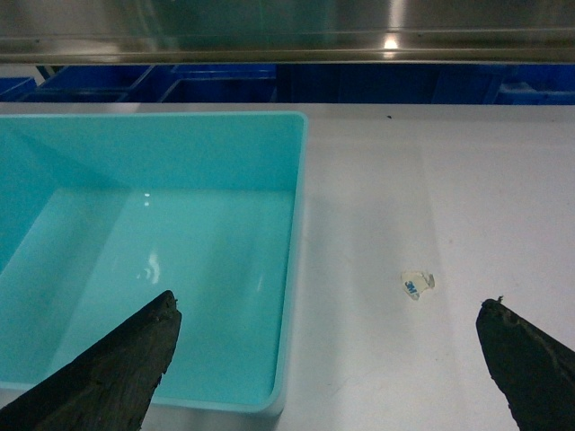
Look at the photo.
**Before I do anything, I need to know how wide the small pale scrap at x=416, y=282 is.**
~0.028 metres

